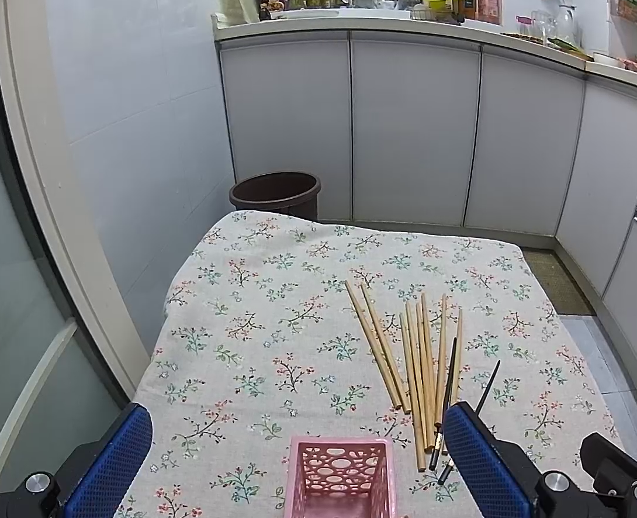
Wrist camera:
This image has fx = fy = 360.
The distance between the lens and pixel (381, 243) is 66 centimeters.
The distance between the lens and pixel (514, 513) is 6 centimeters.
The distance between the lens and pixel (469, 353) is 44 centimeters.
The distance between the lens and pixel (68, 386) is 30 centimeters.
The distance between the lens and pixel (362, 390) is 40 centimeters.
The distance between the lens and pixel (362, 328) is 48 centimeters.
From the lens, pixel (395, 327) is about 48 centimeters away.
The Euclidean distance from pixel (395, 327) to pixel (362, 328) measures 5 centimeters.
